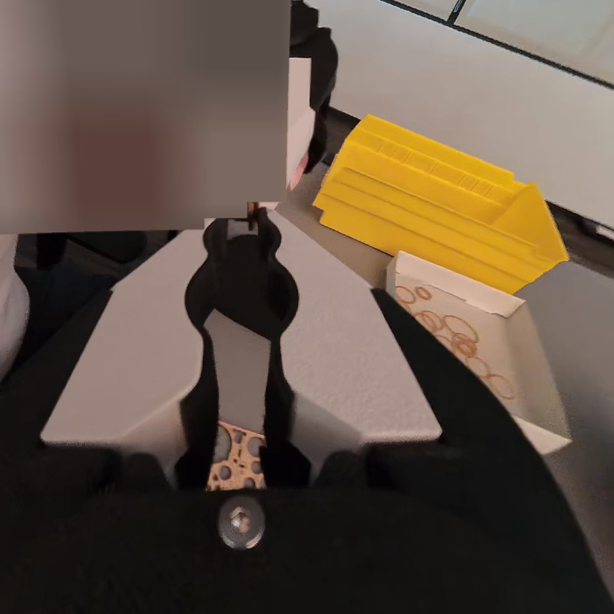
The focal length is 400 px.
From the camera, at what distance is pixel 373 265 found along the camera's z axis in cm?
54.6

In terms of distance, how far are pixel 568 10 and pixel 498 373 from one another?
2.721 m

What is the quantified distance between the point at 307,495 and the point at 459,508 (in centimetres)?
2.2

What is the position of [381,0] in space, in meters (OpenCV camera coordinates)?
(0.449, -1.878, 2.230)

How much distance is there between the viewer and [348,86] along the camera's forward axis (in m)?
2.582

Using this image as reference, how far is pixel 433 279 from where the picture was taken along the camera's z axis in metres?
0.549

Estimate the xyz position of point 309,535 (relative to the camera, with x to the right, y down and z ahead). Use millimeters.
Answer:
(-1, 27, 55)

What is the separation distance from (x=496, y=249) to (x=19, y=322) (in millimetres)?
547

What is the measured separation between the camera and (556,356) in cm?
55.6

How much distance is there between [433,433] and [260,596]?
0.036 metres

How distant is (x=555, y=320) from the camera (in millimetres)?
608

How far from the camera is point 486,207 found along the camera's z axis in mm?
682

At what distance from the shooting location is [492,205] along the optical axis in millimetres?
678

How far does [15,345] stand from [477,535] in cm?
45.0

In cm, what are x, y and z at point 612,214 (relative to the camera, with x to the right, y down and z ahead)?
(193.7, -64.9, 282.9)

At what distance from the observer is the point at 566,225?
2839 mm

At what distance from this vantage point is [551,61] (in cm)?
237.3
